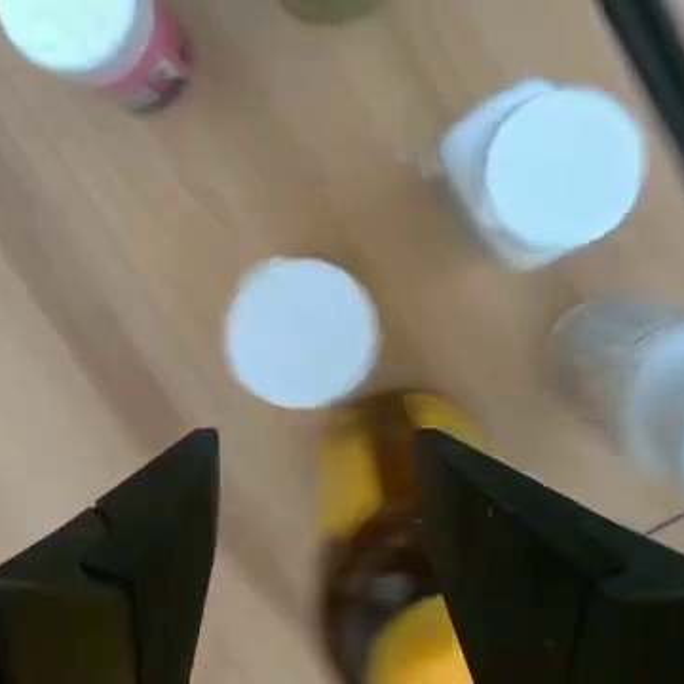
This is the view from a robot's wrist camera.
If rows were numbered upward starting from the bottom edge, which of the white caps or the amber bottle located at (384,542) would be in a lower-numbered row?
1: the amber bottle
2: the white caps
1: the amber bottle
For a loop over y counting down from height-1 in top-left-origin pixel coordinates, which is reached first, the white caps or the amber bottle located at (384,542)?
1: the white caps
2: the amber bottle
2: the amber bottle
